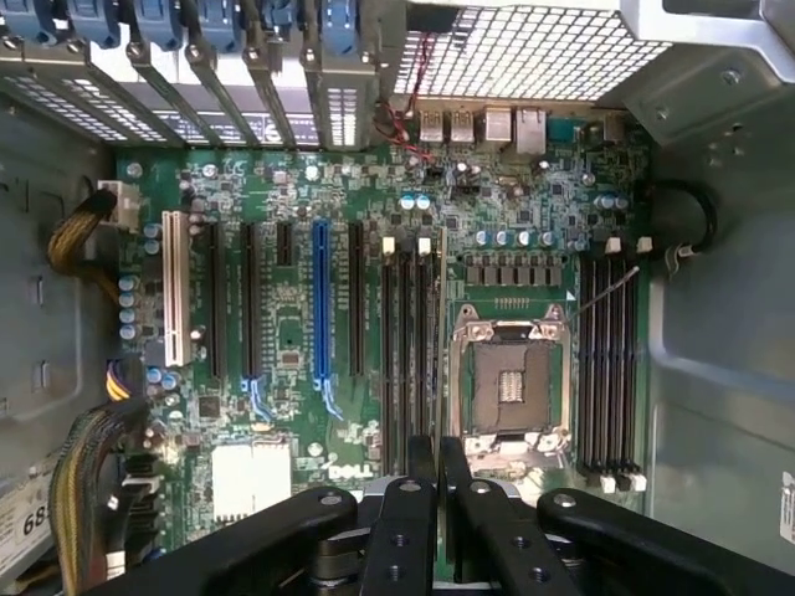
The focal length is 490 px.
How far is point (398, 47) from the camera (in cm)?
19.6
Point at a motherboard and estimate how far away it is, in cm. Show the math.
Location: (329, 307)
Edges: (124, 351), (644, 305)
Span in pixels = √((644 − 124)² + (351 − 305)²) = 522 px
Real span ≈ 31.8 cm
Depth = focal length × real span / span in pixels = 490 × 31.8 / 522 = 29.9 cm
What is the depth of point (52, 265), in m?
0.218
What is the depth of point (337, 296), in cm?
29.1
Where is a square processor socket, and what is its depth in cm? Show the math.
Location: (512, 371)
Edges: (511, 343), (511, 431)
Span in pixels = 431 − 343 = 88 px
Real span ≈ 5.5 cm
Depth = focal length × real span / span in pixels = 490 × 5.5 / 88 = 30.6 cm
